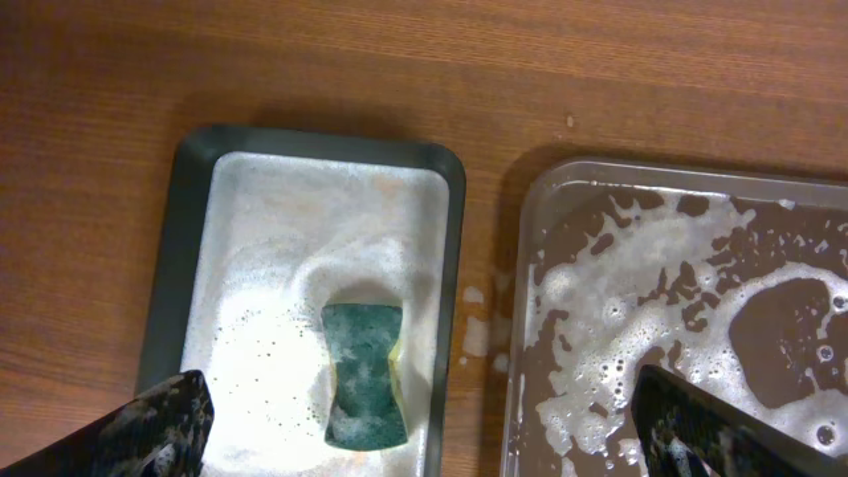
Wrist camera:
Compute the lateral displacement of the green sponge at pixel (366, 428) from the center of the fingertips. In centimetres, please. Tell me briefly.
About 3.5 centimeters left, I think.
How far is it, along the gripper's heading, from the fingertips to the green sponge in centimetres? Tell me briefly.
11.2 centimeters along the approach axis.
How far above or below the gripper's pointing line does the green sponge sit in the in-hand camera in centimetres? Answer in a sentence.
Nudge it 14.5 centimeters down.
